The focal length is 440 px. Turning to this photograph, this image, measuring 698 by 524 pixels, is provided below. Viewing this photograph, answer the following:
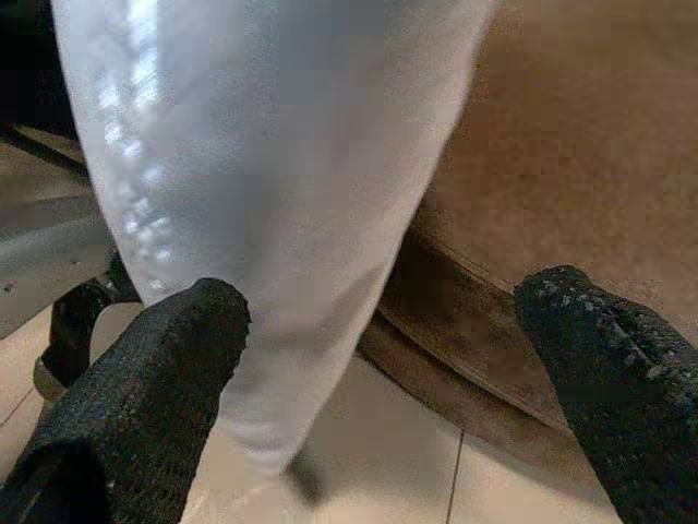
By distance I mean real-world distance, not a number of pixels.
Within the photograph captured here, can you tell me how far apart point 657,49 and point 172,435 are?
0.41m

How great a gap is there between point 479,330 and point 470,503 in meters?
0.29

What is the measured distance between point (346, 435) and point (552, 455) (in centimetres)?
23.2

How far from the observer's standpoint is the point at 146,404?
61 mm

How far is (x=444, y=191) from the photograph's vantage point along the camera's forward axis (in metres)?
0.28

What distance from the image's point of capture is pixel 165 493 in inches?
2.51

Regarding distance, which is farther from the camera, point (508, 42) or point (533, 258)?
point (508, 42)

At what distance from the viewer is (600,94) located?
0.29 meters

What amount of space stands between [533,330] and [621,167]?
221 mm

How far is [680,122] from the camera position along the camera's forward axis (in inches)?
10.89

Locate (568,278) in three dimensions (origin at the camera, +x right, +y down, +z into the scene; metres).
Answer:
(0.046, 0.005, 0.090)

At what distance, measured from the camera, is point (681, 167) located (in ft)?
0.85

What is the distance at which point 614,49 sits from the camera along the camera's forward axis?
1.072 feet

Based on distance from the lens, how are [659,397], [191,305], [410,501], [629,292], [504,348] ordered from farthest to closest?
[410,501], [504,348], [629,292], [191,305], [659,397]

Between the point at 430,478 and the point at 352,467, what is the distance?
0.09 m

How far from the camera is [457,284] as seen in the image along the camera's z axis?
0.30 metres

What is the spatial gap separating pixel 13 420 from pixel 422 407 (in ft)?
1.59

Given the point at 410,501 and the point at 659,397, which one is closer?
the point at 659,397

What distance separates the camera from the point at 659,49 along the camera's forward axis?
32.7cm

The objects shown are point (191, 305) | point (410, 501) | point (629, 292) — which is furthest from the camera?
point (410, 501)

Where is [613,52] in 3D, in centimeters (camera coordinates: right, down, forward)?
(19.7, -15.1, 32.3)

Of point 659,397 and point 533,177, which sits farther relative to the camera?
point 533,177

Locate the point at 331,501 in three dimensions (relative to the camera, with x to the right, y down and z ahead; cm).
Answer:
(-1.9, 27.7, 49.3)
